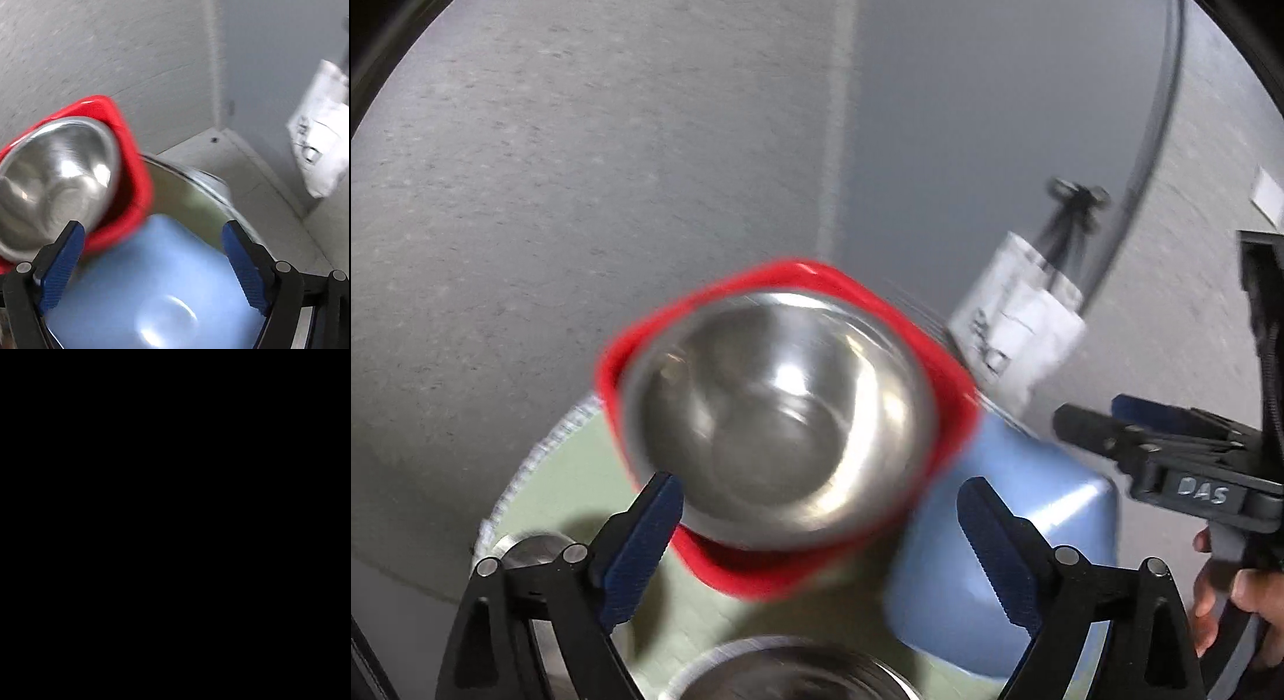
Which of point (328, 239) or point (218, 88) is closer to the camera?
point (328, 239)

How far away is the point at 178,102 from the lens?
1.26 m

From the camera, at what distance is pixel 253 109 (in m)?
1.16

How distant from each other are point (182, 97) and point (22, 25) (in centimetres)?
95.3

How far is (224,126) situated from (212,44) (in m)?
0.60

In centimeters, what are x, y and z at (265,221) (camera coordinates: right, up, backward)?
(52.7, -27.1, -115.0)

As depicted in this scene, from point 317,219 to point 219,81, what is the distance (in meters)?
0.99

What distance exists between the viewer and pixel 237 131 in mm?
1405

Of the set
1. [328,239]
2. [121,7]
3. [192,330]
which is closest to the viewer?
[192,330]

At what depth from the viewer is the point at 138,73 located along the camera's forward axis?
3.277ft

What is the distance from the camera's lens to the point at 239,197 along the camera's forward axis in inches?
48.57

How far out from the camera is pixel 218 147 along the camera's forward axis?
1443mm

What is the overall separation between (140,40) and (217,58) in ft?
1.60

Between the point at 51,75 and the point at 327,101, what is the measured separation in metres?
1.11

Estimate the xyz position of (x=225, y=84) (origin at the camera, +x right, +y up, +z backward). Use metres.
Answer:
(0.330, 0.554, -1.253)

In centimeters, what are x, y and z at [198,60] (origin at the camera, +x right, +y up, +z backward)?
(15.1, 64.2, -111.1)

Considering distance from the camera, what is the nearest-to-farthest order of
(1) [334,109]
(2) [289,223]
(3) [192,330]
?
1. (3) [192,330]
2. (1) [334,109]
3. (2) [289,223]

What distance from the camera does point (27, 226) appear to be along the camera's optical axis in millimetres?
229

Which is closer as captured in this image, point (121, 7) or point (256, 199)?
point (121, 7)

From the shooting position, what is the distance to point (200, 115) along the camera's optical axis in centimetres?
142.2

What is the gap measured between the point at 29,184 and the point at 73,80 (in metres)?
0.80

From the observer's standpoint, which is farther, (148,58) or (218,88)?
(218,88)

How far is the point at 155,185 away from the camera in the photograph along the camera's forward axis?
0.28 meters
